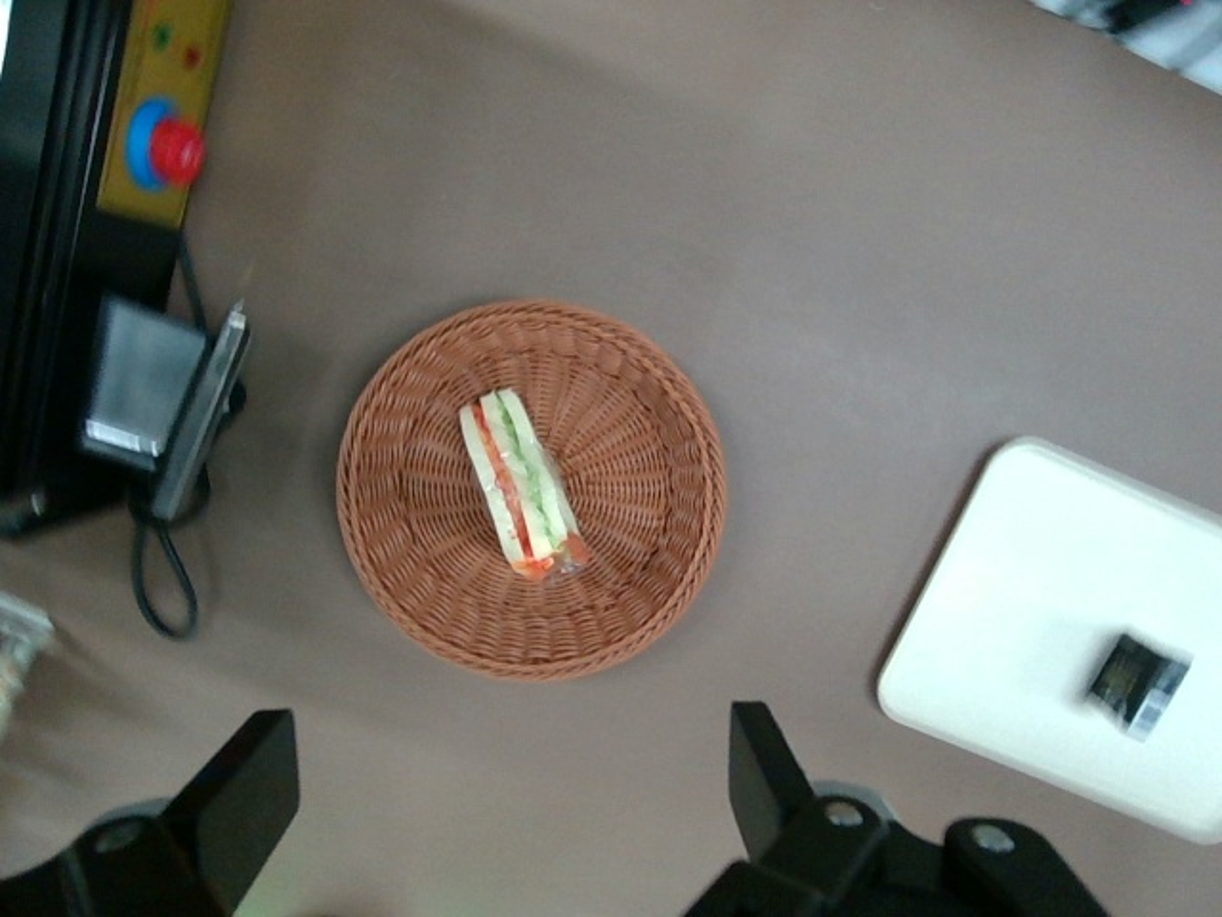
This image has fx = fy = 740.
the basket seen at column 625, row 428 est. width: 292 millimeters
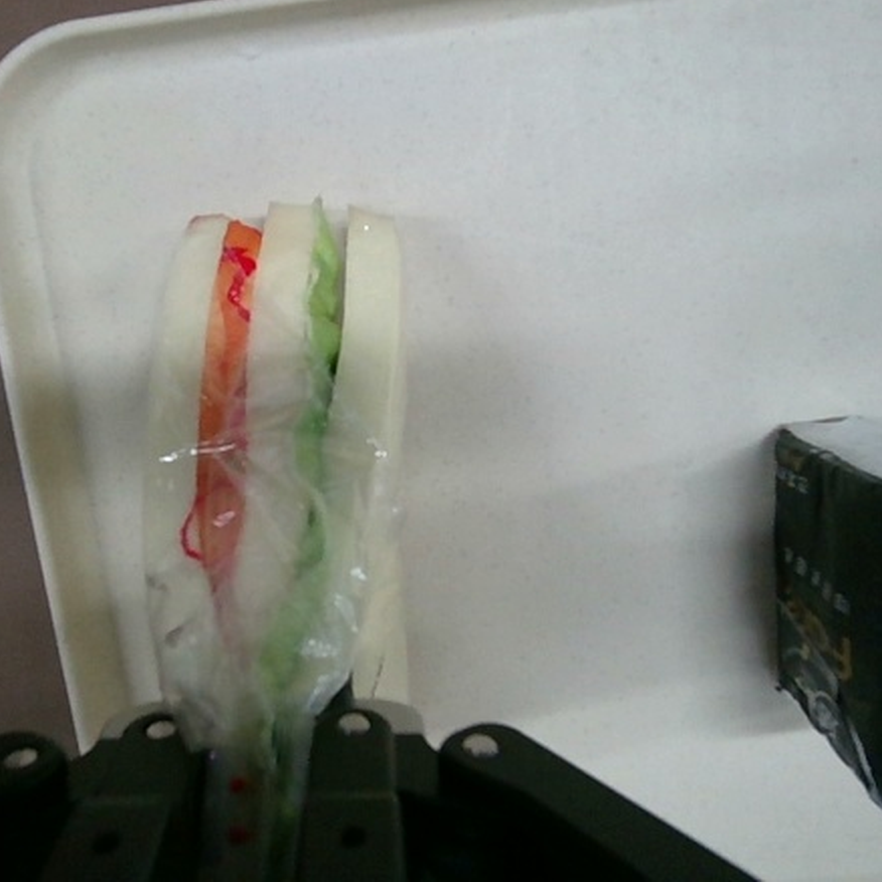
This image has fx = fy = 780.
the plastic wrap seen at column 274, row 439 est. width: 46 millimeters
